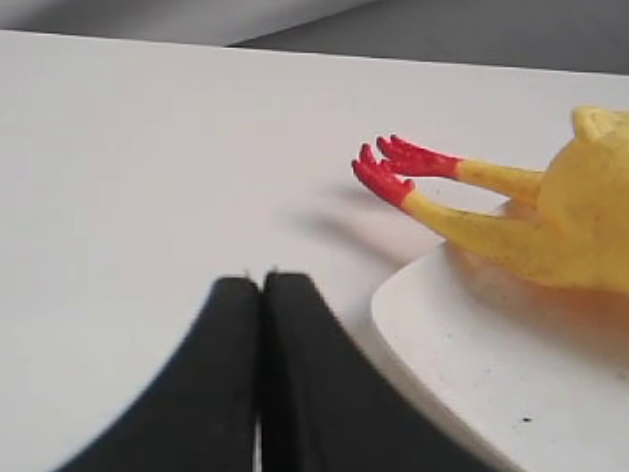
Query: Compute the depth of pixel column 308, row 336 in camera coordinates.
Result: Around 9.9 cm
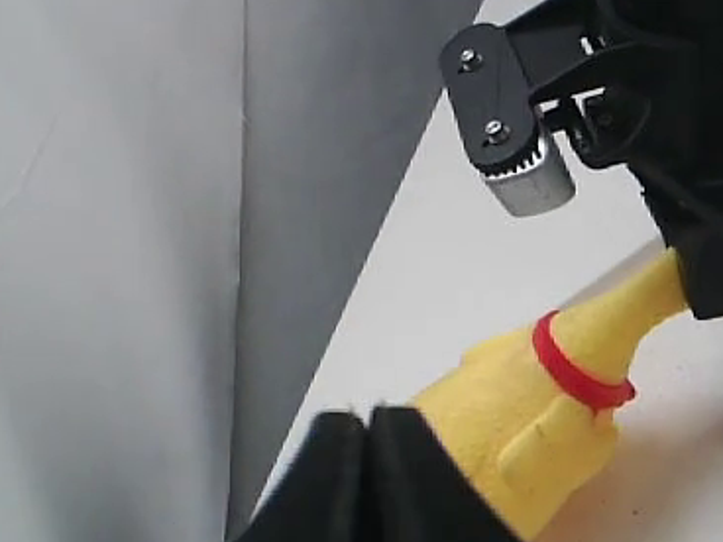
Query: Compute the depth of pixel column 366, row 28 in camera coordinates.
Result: Around 92.7 cm
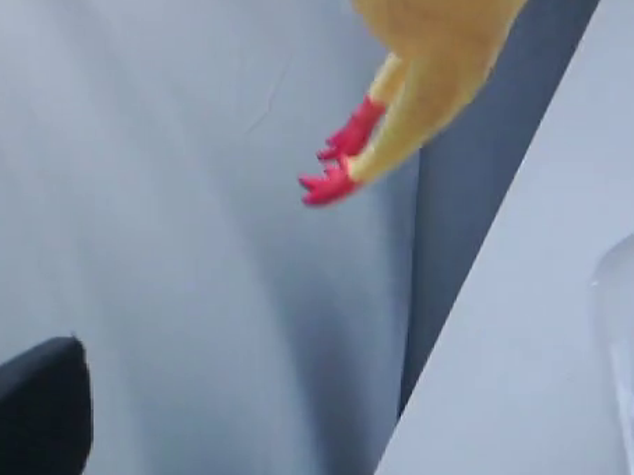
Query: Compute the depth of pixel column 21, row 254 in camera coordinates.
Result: Around 77.3 cm
